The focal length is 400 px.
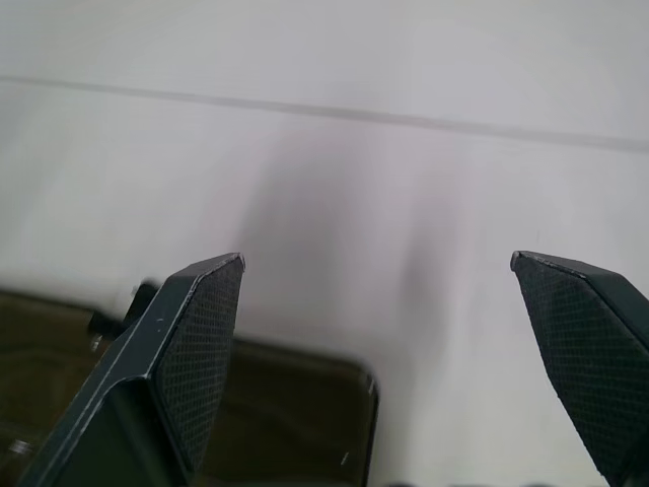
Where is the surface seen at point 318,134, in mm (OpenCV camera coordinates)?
(0, -64, 238)

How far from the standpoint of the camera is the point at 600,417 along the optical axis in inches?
2.71

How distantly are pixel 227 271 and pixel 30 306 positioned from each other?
152 mm

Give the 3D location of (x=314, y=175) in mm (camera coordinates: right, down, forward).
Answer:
(-3, -38, 223)

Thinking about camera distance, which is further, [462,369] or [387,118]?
[387,118]

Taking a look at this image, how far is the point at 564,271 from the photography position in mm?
80

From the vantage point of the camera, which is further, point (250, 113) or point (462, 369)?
point (250, 113)

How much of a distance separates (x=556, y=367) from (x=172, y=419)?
7.5 cm

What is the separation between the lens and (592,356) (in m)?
0.071

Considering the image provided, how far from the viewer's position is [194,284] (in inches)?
2.93

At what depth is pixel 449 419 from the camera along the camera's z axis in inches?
6.03

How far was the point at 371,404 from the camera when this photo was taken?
0.512 feet

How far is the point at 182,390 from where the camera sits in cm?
6.5

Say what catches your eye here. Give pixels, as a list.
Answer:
- lid (264, 405)

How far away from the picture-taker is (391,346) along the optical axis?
0.561 ft

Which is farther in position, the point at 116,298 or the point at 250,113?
the point at 250,113

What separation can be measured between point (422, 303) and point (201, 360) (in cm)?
12.6

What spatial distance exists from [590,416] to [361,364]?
0.103m
